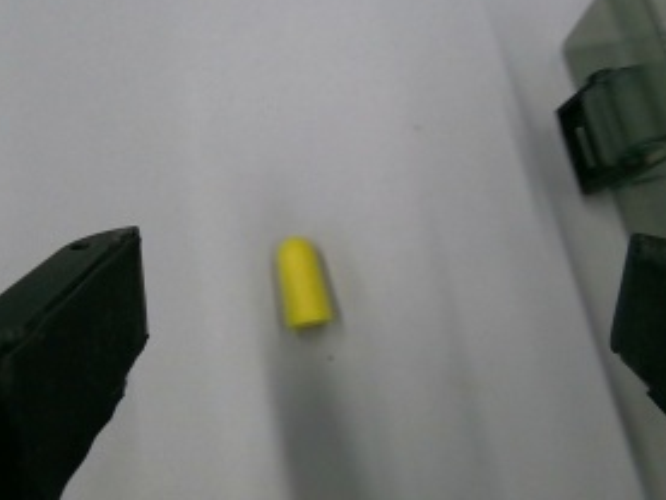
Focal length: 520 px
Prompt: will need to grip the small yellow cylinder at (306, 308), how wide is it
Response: About 1 centimetre, judging by the image.

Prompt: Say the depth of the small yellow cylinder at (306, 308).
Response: I'd say 13 centimetres.

